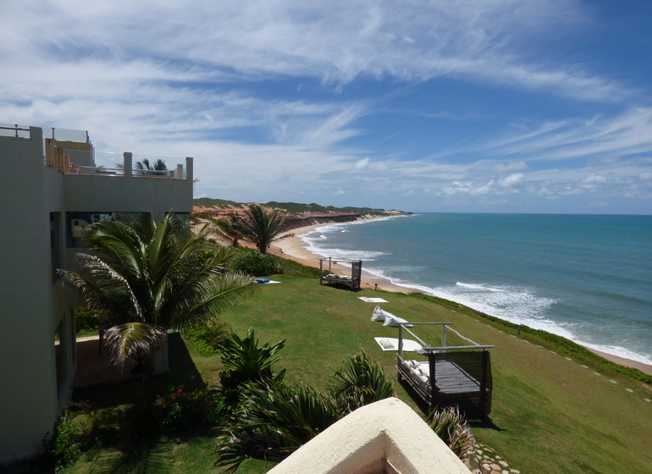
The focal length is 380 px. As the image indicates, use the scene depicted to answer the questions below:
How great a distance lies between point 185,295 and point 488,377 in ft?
22.2

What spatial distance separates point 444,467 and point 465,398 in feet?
22.8

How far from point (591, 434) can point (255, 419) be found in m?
8.44

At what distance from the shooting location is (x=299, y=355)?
11.1 metres

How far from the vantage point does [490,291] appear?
3434 centimetres

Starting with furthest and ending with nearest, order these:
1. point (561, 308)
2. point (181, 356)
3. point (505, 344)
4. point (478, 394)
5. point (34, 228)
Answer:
point (561, 308)
point (505, 344)
point (181, 356)
point (478, 394)
point (34, 228)

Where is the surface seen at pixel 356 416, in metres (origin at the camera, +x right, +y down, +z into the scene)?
(0.18, 1.10, 2.36)

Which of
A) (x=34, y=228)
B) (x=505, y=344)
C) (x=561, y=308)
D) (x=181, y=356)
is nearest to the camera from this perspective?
(x=34, y=228)

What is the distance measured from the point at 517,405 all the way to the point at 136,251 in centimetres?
956

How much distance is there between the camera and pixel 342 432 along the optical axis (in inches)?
89.6

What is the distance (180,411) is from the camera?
7617mm

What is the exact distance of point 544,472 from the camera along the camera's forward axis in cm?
672

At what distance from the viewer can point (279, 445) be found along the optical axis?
443 cm

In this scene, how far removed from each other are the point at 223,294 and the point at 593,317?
28842 mm

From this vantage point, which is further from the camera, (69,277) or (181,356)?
(181,356)

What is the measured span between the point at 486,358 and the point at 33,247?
8.94 meters

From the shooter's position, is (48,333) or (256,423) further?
(48,333)

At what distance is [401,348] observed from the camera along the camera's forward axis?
9.78 m

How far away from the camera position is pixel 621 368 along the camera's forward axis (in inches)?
618

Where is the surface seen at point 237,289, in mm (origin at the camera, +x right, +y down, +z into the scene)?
(-1999, 1196, 8695)

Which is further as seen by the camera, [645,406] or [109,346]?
[645,406]

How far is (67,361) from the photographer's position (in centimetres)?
896

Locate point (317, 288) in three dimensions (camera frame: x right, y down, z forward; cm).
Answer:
(-41, 260, 1955)
